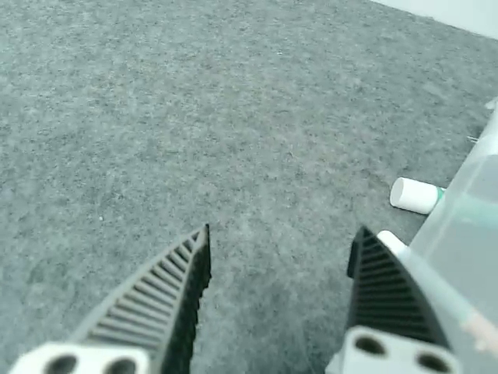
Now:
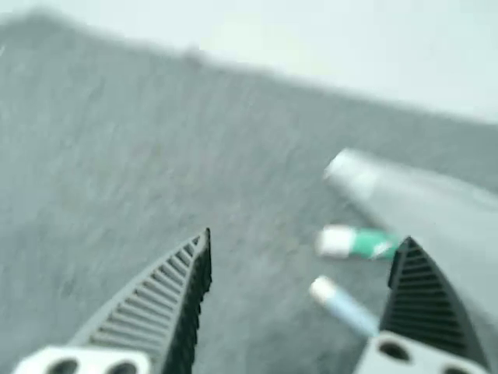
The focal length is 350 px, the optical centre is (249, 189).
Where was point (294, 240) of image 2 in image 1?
[360, 181]
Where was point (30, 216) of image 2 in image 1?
[68, 119]
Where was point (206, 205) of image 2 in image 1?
[261, 129]
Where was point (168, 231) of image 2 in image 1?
[217, 153]
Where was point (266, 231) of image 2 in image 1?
[328, 166]
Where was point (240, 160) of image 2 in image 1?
[304, 83]
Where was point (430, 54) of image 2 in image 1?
out of view
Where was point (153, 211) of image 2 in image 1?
[201, 129]
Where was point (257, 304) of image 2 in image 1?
[312, 246]
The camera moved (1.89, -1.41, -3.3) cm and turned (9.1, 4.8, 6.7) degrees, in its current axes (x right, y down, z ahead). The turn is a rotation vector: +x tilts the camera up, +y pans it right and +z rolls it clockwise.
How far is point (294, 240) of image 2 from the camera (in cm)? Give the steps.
Match in image 1: (360, 181)
Lens distortion: small
With the camera's turn undone = (360, 181) rotated by (-9.1, -4.8, -6.7) degrees = (331, 225)
Parallax in x = 331 - 294 = 37 px
Pixels from centre = 331 - 249 = 82 px
Depth = (focal length * move right - pixels from centre * move ahead) / parallax = (350 * 1.89 - 82 * (-3.3)) / 37 = (661.5 - (-270.6)) / 37 = 932.1 / 37 = 25.2 cm
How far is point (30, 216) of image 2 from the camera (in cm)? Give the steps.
Match in image 1: (68, 119)
Lens distortion: small
With the camera's turn undone = (68, 119) rotated by (-9.1, -4.8, -6.7) degrees = (28, 197)
Parallax in y = 197 - 216 = -19 px
Pixels from centre = 197 - 189 = 8 px
Depth = (focal length * move down - pixels from centre * move ahead) / parallax = (350 * (-1.41) - 8 * (-3.3)) / (-19) = (-493.5 - (-26.4)) / (-19) = -467.1 / (-19) = 24.6 cm
